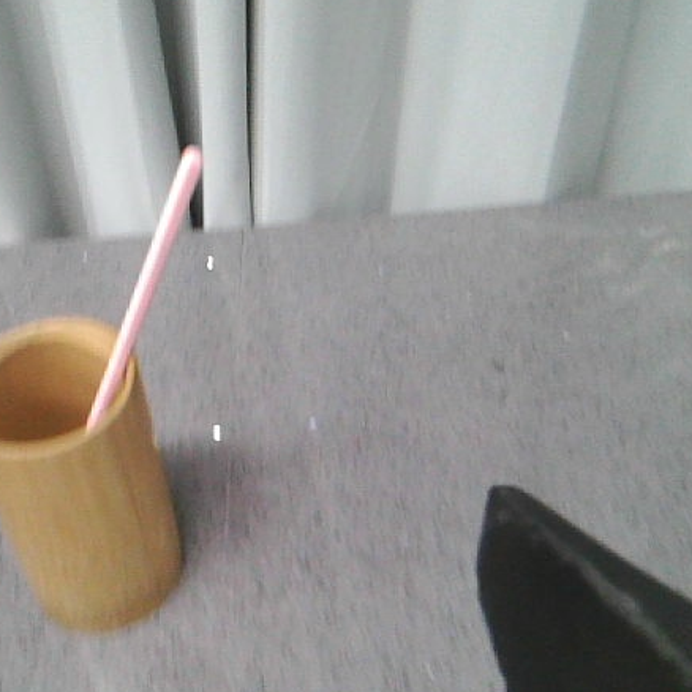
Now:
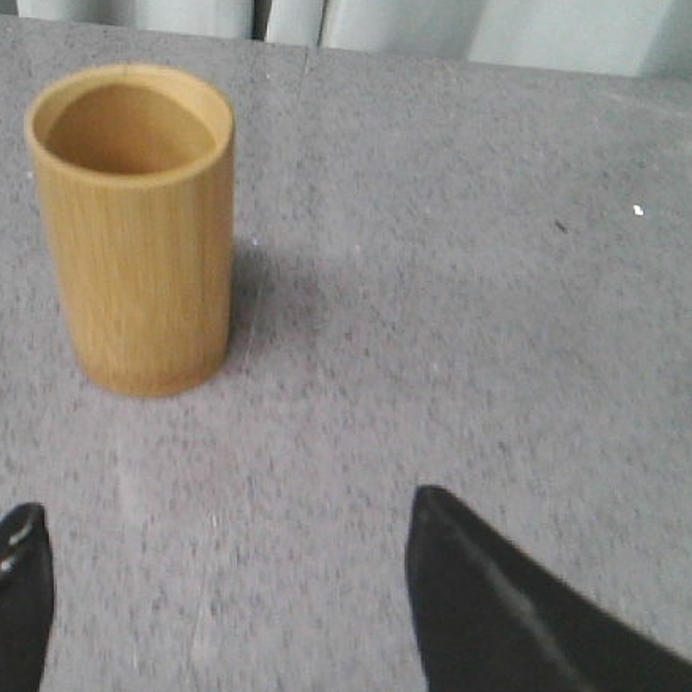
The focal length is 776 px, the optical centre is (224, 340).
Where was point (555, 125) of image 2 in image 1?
[478, 264]
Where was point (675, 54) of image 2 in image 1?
[577, 174]
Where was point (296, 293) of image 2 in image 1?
[262, 482]
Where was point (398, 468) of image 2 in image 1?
[386, 663]
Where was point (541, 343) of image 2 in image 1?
hidden
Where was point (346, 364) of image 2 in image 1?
[319, 550]
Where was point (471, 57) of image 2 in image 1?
[393, 208]
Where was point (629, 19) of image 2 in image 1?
[526, 154]
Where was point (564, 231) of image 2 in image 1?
[502, 371]
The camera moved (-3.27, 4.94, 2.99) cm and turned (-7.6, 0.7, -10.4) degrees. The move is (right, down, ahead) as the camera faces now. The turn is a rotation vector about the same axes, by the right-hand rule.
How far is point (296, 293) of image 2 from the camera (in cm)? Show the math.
Same point in image 1: (262, 482)
Lens distortion: small
Corrected for the turn = (262, 482) rotated by (7.6, -0.7, 10.4) degrees = (235, 382)
Disparity in y = 382 − 293 = 89 px
Pixels from centre = 382 − 340 = 42 px
Depth = (focal length × move down − pixels from centre × move ahead) / disparity = (776 × 4.94 − 42 × 2.99) / 89 = (3833.44 − 125.58) / 89 = 3707.86 / 89 = 41.7 cm
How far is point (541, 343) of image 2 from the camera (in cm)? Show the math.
Same point in image 1: hidden, so can't triangulate
Estimated depth ≈ 40.0 cm
